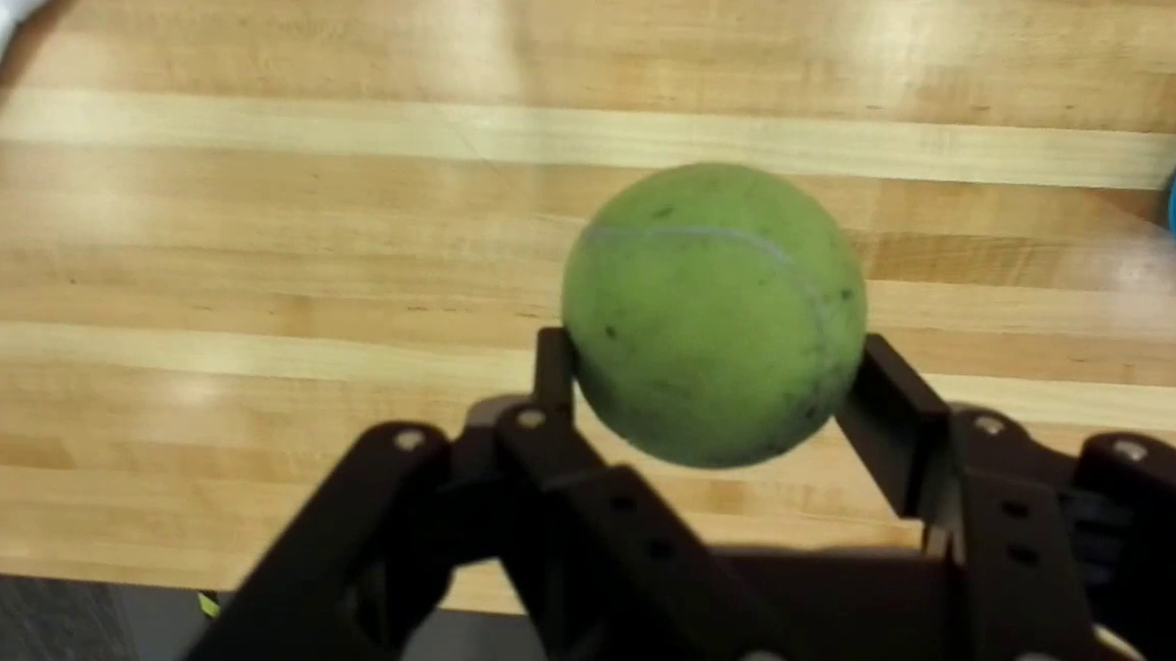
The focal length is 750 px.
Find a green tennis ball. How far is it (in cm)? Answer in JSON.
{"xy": [712, 293], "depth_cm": 14.2}
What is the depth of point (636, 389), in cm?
14.9
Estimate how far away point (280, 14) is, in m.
0.34
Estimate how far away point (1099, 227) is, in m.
0.35
